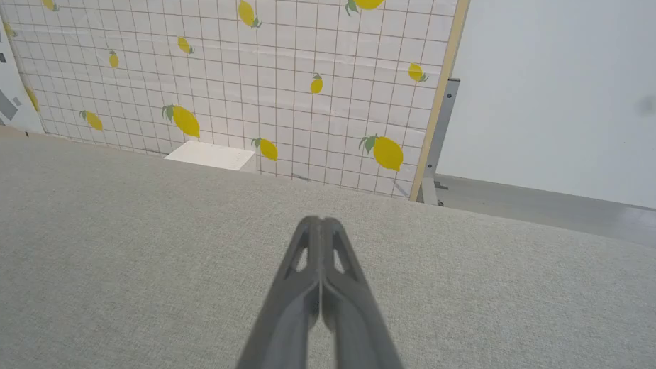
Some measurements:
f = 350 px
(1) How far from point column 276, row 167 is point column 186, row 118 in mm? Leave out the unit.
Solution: 299
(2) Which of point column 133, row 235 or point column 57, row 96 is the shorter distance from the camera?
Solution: point column 133, row 235
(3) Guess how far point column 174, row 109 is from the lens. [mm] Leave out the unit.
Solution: 986
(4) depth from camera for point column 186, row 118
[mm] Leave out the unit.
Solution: 991
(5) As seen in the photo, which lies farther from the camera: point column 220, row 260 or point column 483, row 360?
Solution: point column 220, row 260
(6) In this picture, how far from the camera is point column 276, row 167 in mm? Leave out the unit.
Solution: 1000
